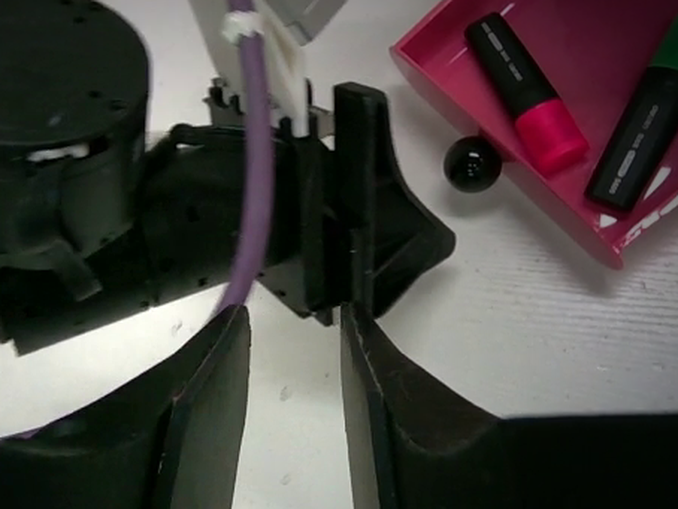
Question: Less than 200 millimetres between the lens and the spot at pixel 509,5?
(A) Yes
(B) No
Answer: B

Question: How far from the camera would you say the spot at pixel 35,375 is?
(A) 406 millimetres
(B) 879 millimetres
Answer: A

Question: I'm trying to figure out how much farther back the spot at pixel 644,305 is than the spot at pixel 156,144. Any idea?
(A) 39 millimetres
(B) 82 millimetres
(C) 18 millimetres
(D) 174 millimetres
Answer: B

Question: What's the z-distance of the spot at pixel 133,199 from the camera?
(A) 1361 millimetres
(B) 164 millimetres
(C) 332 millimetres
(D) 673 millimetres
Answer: B

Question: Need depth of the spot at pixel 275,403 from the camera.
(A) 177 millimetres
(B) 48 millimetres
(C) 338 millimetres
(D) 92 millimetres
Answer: C

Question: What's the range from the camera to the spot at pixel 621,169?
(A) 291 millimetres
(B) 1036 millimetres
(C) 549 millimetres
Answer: A

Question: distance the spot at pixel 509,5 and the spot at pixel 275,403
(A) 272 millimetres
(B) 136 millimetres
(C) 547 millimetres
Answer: A

